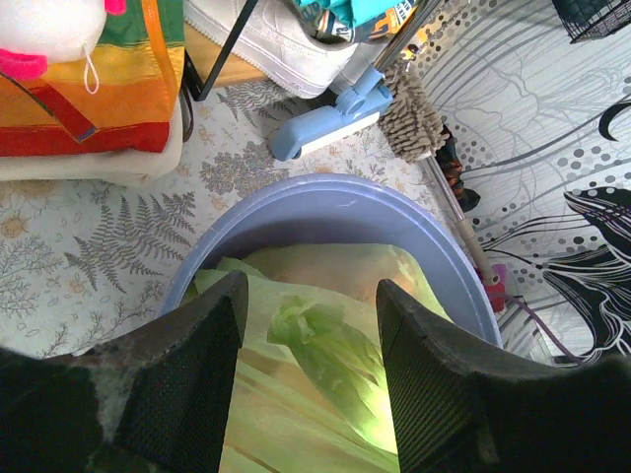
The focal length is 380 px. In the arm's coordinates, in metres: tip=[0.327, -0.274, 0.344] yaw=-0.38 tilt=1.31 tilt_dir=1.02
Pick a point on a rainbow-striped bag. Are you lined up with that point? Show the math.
Rainbow-striped bag: at (51, 115)
Where the gripper would land if lowered vertically: (147, 345)
Error right in the picture ≈ -0.134 m
Error up in the picture ≈ 0.200 m
Picture right, in the arm's axes = (cos(yaw), sin(yaw)) = (cos(-0.38), sin(-0.38)) = (0.929, -0.371)
Picture up, in the arm's axes = (-sin(yaw), cos(yaw)) = (0.371, 0.929)
Move = error right × picture right + error up × picture up = -0.134 × (0.929, -0.371) + 0.200 × (0.371, 0.929) = (-0.050, 0.236) m
Target = tip + move = (0.327, -0.274) + (-0.050, 0.236) = (0.277, -0.038) m
Distance to move = √((-0.050)² + 0.236²) = 0.241 m
Lined up (within 0.02 m)? 0.241 ≥ 0.02, so no
